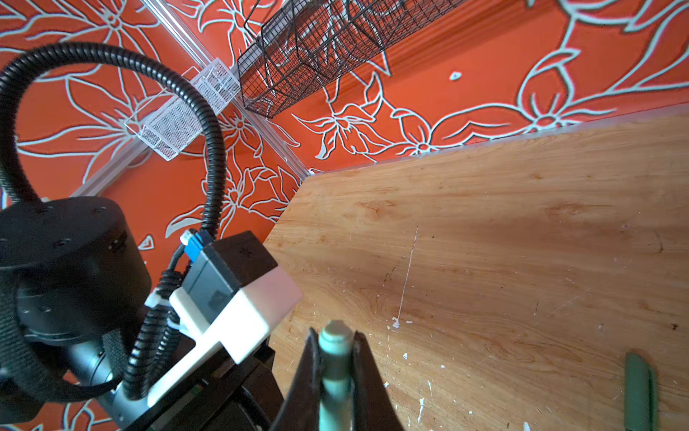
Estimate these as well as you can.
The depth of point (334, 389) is 82 mm.
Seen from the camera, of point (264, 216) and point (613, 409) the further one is point (264, 216).
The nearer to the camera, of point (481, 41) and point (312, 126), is point (481, 41).
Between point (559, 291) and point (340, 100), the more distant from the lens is point (340, 100).
